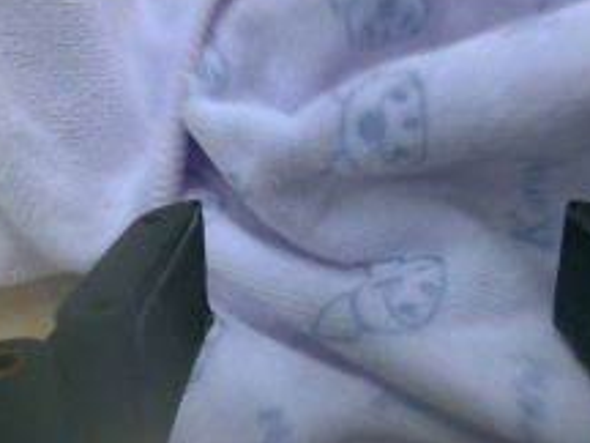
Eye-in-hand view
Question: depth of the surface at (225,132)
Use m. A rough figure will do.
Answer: 0.12 metres

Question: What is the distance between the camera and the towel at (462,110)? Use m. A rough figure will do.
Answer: 0.09 metres

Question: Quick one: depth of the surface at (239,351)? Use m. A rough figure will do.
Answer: 0.11 metres

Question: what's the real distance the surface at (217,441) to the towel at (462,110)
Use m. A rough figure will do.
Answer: 0.07 metres

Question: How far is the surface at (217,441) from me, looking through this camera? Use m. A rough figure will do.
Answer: 0.10 metres

